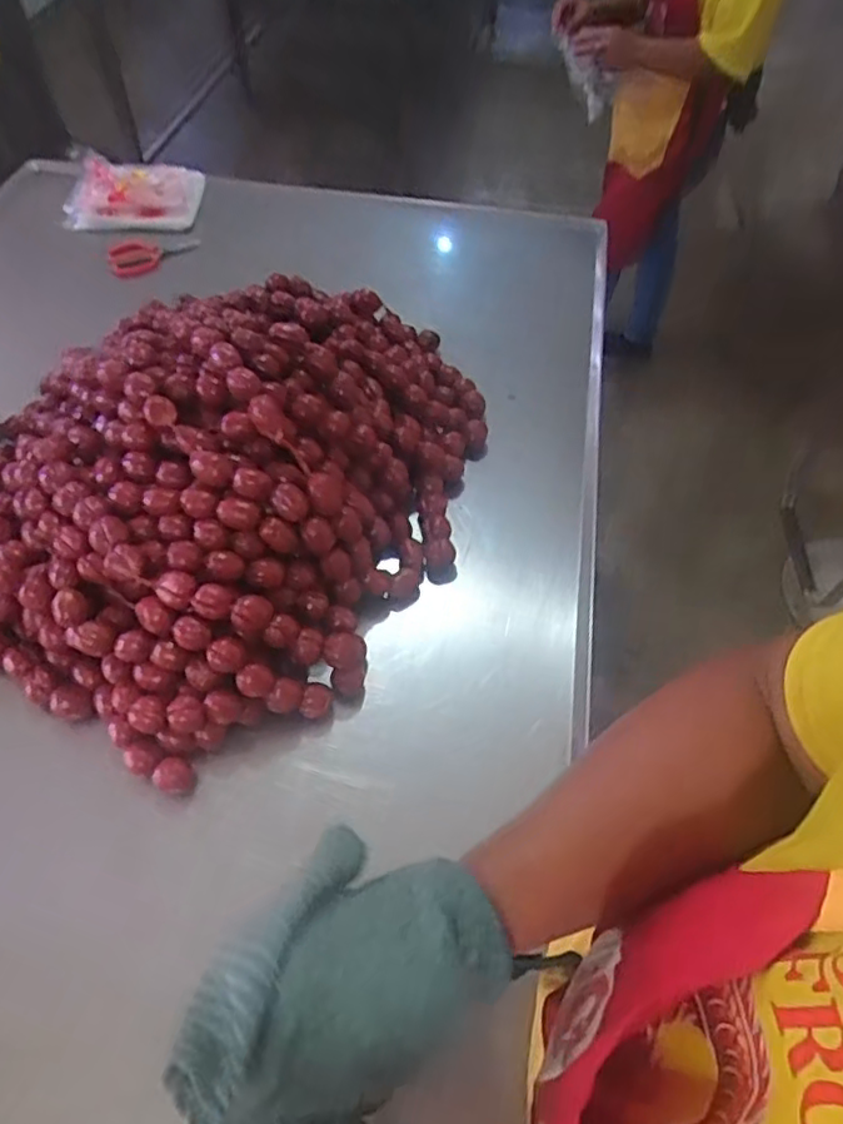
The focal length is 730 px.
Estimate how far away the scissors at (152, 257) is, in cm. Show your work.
Edge pixels: (109, 248), (198, 247)
Physical size across the line of sight ~ 15.2 cm
Size in the image = sqrt((198 - 109)**2 + (248 - 247)**2) = 89 px
Distance from the camera = focal length * physical size / size in the image = 730 * 15.2 / 89 = 124.7 cm
